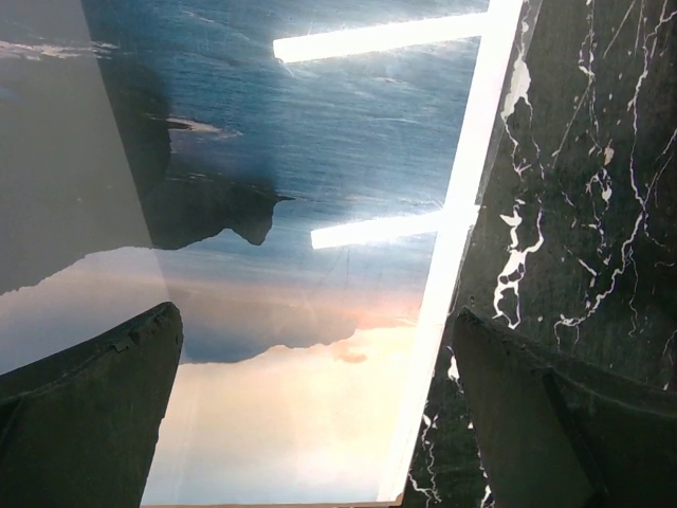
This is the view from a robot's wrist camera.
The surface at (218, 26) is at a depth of 19.6 centimetres.
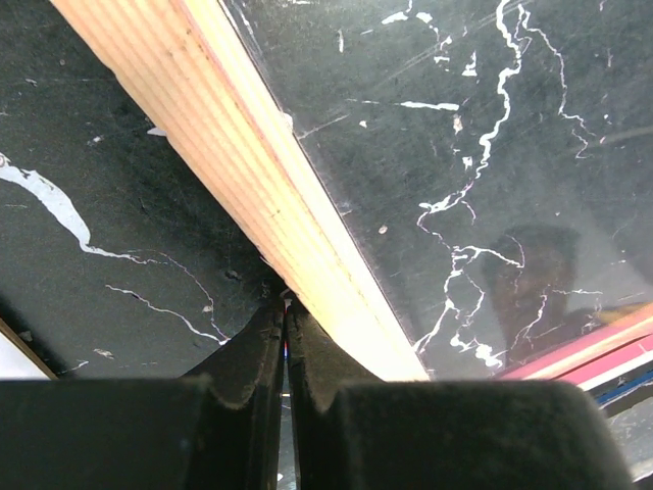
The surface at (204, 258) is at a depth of 12.5 centimetres.
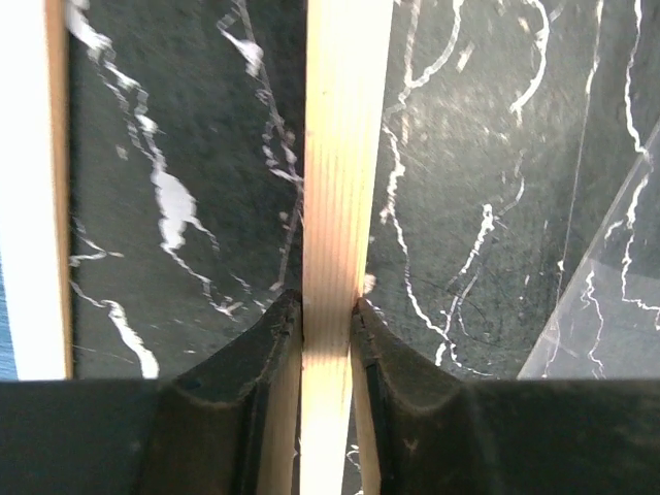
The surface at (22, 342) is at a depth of 16.0 centimetres.
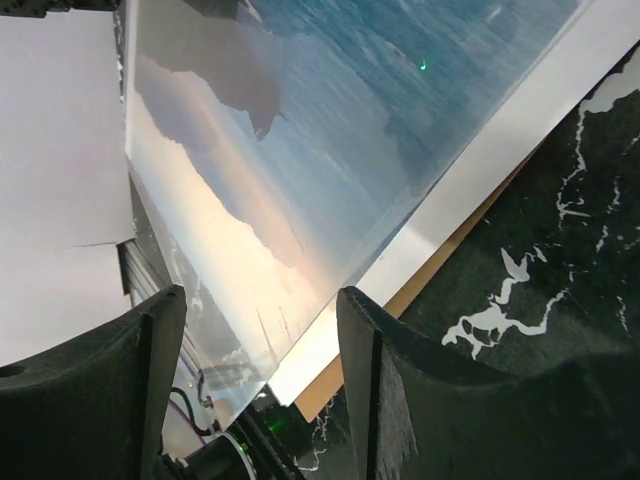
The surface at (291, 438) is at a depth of 34.7 centimetres.
